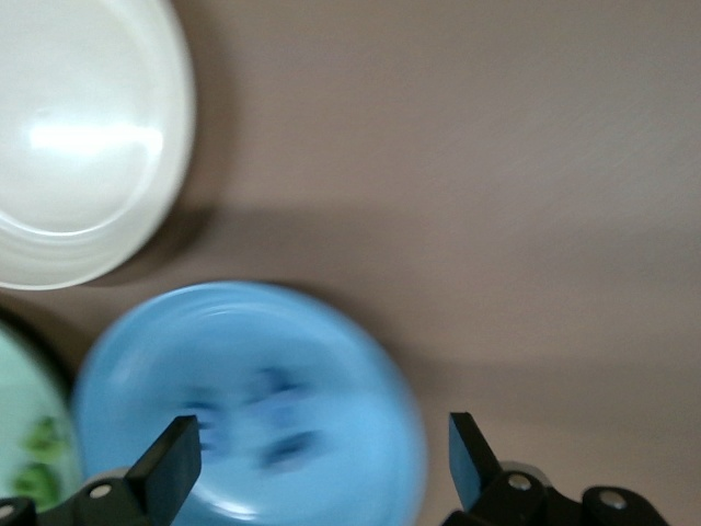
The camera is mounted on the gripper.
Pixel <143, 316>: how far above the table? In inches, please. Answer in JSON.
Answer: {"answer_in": 0.9}
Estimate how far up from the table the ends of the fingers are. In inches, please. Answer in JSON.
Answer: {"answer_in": 3.3}
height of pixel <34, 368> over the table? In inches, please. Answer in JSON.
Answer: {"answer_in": 0.6}
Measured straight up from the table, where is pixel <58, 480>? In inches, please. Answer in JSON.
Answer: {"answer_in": 0.7}
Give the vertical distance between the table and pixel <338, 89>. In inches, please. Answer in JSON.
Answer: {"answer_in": 0.0}
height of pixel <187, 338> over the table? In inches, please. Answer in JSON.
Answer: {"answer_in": 0.6}
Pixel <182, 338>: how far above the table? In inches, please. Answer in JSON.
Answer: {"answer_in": 0.6}
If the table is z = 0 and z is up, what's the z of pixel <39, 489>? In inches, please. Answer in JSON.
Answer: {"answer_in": 0.7}
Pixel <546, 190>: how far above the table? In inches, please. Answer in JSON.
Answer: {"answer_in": 0.0}
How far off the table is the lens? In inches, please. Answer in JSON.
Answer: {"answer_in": 9.2}
